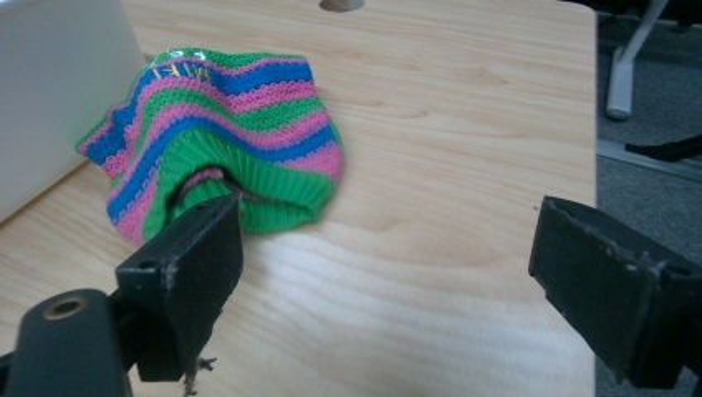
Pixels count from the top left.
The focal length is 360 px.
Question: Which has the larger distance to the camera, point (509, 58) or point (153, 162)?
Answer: Point (509, 58).

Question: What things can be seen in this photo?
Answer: Striped knit item, table, whitish box-like object, black gripper fingers, grey floor, metal leg

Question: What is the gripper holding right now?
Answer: Nothing, it's open and empty

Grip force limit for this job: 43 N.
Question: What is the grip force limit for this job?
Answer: The grip force limit is 43 N.

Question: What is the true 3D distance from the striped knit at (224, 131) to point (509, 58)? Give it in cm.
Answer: 25.3 cm.

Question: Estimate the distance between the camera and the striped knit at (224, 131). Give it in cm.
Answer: 18.3 cm.

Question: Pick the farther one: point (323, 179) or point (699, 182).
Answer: Point (699, 182).

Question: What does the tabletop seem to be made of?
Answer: Wood or wood-look laminate

